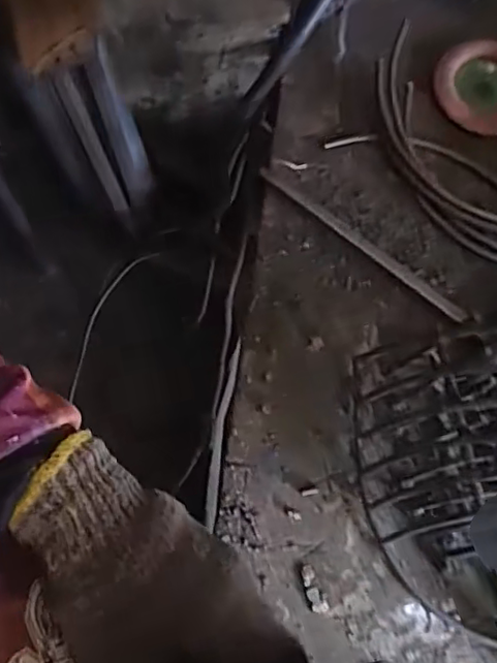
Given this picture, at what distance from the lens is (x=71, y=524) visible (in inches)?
10.63

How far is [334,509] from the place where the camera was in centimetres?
42.4

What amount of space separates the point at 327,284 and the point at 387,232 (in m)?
0.066

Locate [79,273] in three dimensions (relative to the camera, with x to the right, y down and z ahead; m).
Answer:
(-0.377, -0.118, 1.336)

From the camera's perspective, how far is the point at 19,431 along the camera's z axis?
0.276 meters

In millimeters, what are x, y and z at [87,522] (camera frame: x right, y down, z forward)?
(-75, 89, 272)

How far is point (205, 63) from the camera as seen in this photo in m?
1.196

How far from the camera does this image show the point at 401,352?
45.3 cm

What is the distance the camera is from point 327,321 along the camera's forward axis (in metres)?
0.468

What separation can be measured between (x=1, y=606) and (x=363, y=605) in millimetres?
239

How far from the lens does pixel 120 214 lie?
52.17 inches

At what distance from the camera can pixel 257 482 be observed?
0.417 m

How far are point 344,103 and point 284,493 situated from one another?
0.306 m

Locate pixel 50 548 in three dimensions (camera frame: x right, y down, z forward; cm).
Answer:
(-9.3, 10.2, 27.2)

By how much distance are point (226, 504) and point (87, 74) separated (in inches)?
32.91

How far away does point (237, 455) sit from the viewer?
420 mm

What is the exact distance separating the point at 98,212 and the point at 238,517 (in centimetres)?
103.9

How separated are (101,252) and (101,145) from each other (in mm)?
242
